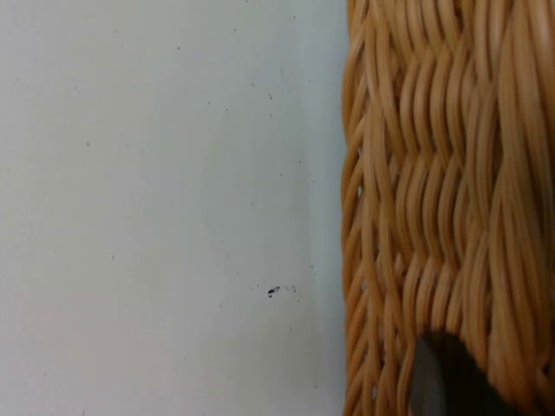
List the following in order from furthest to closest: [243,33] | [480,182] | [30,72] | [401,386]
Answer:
[243,33], [30,72], [401,386], [480,182]

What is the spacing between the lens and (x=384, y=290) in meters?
0.147

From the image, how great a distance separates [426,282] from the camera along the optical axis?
13.3 cm

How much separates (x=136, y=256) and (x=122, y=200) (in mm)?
23

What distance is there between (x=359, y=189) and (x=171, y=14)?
115 mm

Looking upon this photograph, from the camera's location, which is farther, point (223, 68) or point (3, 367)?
point (223, 68)

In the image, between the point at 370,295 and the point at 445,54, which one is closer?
the point at 445,54

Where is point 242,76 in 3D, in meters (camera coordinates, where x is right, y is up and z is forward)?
(-0.016, 0.060, 0.227)

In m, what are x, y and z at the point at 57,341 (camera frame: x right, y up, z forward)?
(-0.079, -0.044, 0.191)

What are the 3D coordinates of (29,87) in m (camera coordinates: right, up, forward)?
(-0.084, 0.044, 0.179)

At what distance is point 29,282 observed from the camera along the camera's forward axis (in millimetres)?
184

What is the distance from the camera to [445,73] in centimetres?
11.9

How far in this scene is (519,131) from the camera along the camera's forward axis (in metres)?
0.101

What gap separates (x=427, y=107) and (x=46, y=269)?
13.9 centimetres

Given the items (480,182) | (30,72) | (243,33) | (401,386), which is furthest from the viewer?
(243,33)

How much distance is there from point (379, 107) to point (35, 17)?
0.122m

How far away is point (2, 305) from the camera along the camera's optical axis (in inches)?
7.02

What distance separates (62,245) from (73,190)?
20 millimetres

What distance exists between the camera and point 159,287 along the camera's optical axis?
0.216m

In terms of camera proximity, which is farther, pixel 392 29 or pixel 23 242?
pixel 23 242

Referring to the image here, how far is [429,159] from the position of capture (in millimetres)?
128

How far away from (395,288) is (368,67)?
5.8 cm

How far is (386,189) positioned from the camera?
13.8cm
